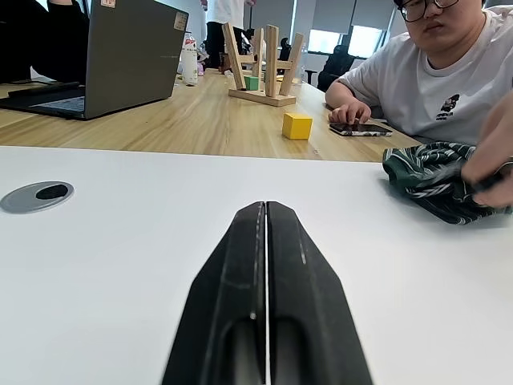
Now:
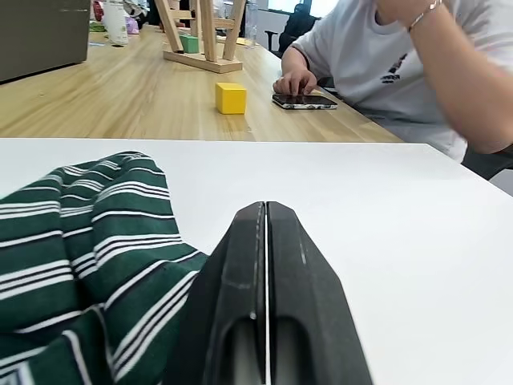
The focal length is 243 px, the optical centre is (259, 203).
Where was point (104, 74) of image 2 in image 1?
[187, 108]
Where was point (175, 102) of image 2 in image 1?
[248, 129]
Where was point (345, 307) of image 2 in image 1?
on the gripper
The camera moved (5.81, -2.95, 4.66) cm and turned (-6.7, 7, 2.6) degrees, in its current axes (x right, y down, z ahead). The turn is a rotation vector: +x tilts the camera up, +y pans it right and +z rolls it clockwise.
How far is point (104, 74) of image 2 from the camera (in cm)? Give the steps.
Same point in image 1: (187, 108)
Lens distortion: small
Without the rotation = (187, 108) rotated by (6.7, -7, -2.6) degrees = (143, 72)
Disparity in x = 143 - 104 = 39 px
Pixels from centre = 143 - 259 = -116 px
Depth = (focal length * move right - pixels from centre * move ahead) / disparity = (243 * 5.81 - (-116) * 4.66) / 39 = (1411.83 - (-540.56)) / 39 = 1952.39 / 39 = 50.1 cm
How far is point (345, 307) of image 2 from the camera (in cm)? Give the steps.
Same point in image 1: it moves with the camera, so can't triangulate
Depth by eye ~ 5.7 cm
